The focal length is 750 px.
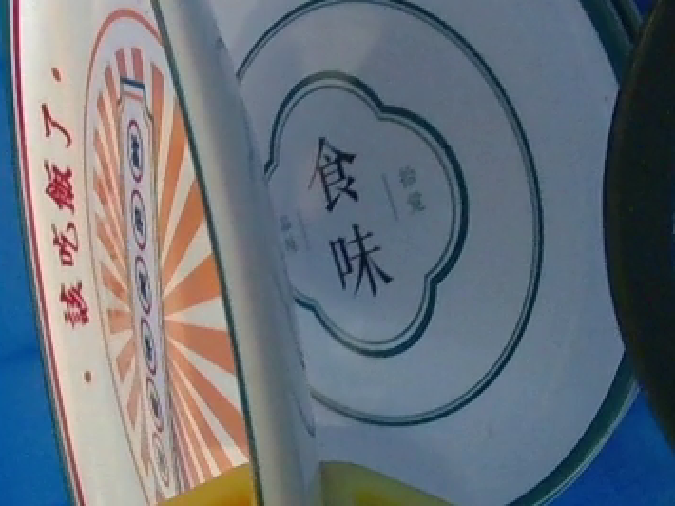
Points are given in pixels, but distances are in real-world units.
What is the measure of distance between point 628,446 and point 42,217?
0.508 feet

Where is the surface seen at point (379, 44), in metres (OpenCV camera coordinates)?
(0.010, -0.051, 0.182)

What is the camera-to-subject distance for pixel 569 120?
0.478 feet

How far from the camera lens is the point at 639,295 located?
13.2 cm

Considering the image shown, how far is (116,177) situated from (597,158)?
0.095 meters

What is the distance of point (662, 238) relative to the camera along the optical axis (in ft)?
0.426

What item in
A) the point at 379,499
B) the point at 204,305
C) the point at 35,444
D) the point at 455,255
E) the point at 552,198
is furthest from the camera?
the point at 35,444

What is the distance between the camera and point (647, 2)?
15.0 cm

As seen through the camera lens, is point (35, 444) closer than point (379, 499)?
No

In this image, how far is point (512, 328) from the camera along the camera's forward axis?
0.568ft

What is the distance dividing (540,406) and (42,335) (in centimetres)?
13.5

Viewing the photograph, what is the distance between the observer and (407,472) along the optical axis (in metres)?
0.200

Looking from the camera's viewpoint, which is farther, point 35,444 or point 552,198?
point 35,444

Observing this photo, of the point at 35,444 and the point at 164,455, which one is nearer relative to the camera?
the point at 164,455

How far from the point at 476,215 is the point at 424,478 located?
70 millimetres

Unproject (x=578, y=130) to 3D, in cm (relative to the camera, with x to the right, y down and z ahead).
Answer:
(4.6, -2.3, 14.4)

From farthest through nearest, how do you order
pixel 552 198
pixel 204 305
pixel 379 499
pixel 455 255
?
pixel 455 255, pixel 552 198, pixel 204 305, pixel 379 499

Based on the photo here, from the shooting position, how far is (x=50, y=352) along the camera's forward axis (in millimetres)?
207

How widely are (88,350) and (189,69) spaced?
0.480 ft

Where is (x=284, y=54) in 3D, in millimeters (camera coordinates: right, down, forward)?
(-15, -55, 206)

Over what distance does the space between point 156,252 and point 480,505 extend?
0.097 metres

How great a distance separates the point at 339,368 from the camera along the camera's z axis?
0.712 ft

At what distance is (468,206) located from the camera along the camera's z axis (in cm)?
17.6
